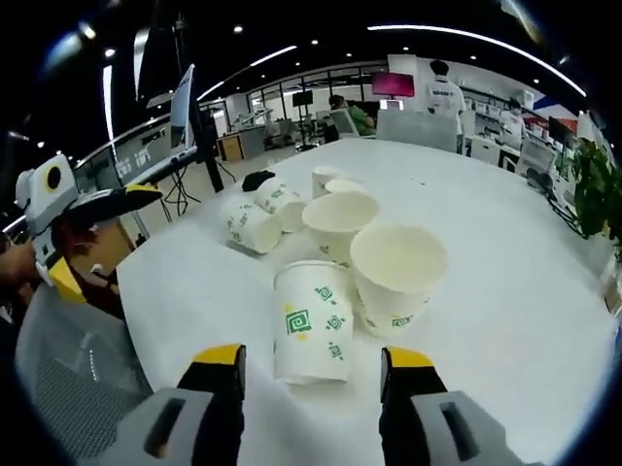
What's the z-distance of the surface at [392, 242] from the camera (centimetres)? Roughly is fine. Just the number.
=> 15
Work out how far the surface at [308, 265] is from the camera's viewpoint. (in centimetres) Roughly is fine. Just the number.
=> 16
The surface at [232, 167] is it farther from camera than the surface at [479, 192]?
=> Yep
